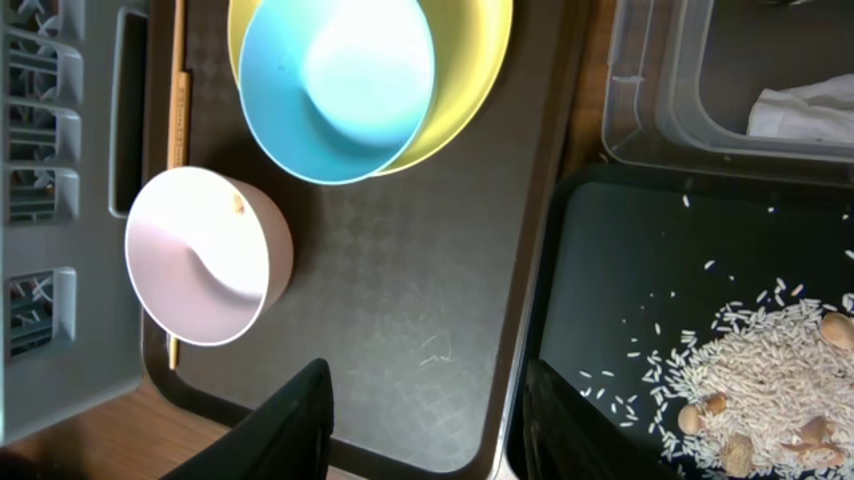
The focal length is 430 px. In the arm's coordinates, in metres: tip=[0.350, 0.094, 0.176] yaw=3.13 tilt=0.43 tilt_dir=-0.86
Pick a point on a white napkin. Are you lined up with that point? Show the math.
White napkin: at (805, 112)
Going straight down, the gripper lands at: (509, 263)
Gap right in the picture: about 0.134 m
Gap up in the picture: about 0.083 m
Picture right, in the arm's axes = (cos(yaw), sin(yaw)) = (cos(3.13), sin(3.13)) = (-1.000, 0.012)
Picture up, in the arm's axes = (-sin(yaw), cos(yaw)) = (-0.012, -1.000)
Move = gap right * picture right + gap up * picture up = 0.134 * (-1.000, 0.012) + 0.083 * (-0.012, -1.000) = (-0.135, -0.081) m
Goal = tip + move = (0.350, 0.094) + (-0.135, -0.081) = (0.215, 0.013) m
Distance to move = sqrt((-0.135)^2 + (-0.081)^2) = 0.157 m
Lined up (within 0.02 m)? 0.157 >= 0.02, so no
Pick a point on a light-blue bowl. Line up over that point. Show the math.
Light-blue bowl: at (336, 58)
Going straight down, the gripper lands at: (509, 263)
Gap right in the picture: about -0.113 m
Gap up in the picture: about 0.130 m
Picture right, in the arm's axes = (cos(yaw), sin(yaw)) = (cos(3.13), sin(3.13)) = (-1.000, 0.012)
Picture up, in the arm's axes = (-sin(yaw), cos(yaw)) = (-0.012, -1.000)
Move = gap right * picture right + gap up * picture up = -0.113 * (-1.000, 0.012) + 0.130 * (-0.012, -1.000) = (0.111, -0.131) m
Goal = tip + move = (0.350, 0.094) + (0.111, -0.131) = (0.461, -0.037) m
Distance to move = sqrt(0.111^2 + (-0.131)^2) = 0.172 m
Lined up to begin with (within 0.02 m)? 0.172 >= 0.02, so no
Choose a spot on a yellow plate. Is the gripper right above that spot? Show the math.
Yellow plate: at (470, 22)
Going straight down, the gripper lands at: (509, 263)
Gap right in the picture: about -0.026 m
Gap up in the picture: about 0.143 m
Picture right, in the arm's axes = (cos(yaw), sin(yaw)) = (cos(3.13), sin(3.13)) = (-1.000, 0.012)
Picture up, in the arm's axes = (-sin(yaw), cos(yaw)) = (-0.012, -1.000)
Move = gap right * picture right + gap up * picture up = -0.026 * (-1.000, 0.012) + 0.143 * (-0.012, -1.000) = (0.024, -0.143) m
Goal = tip + move = (0.350, 0.094) + (0.024, -0.143) = (0.374, -0.049) m
Distance to move = sqrt(0.024^2 + (-0.143)^2) = 0.145 m
Lined up (within 0.02 m)? 0.145 >= 0.02, so no
